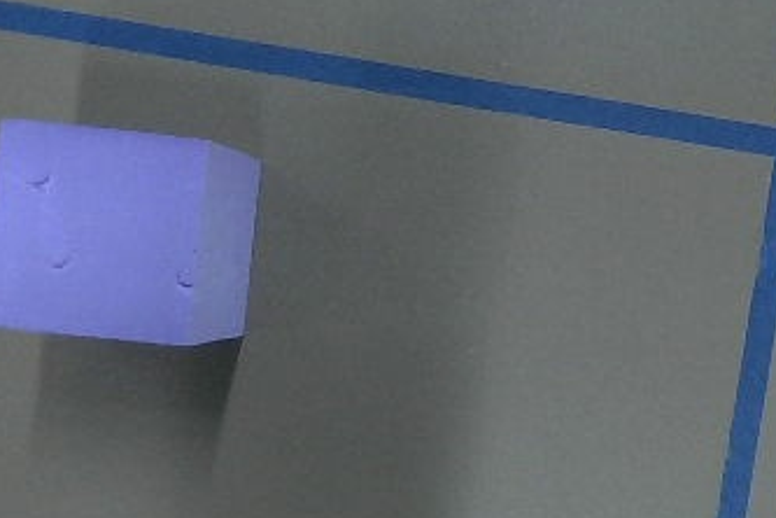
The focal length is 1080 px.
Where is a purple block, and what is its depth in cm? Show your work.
Location: (120, 232)
Endpoints: (109, 336), (130, 132)
Apparent span = sqrt((130 - 109)^2 + (336 - 132)^2) = 205 px
Real span ≈ 5.9 cm
Depth = focal length * real span / apparent span = 1080 * 5.9 / 205 = 31.1 cm
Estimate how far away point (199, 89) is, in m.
0.370
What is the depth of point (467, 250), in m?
0.370
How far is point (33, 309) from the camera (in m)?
0.308
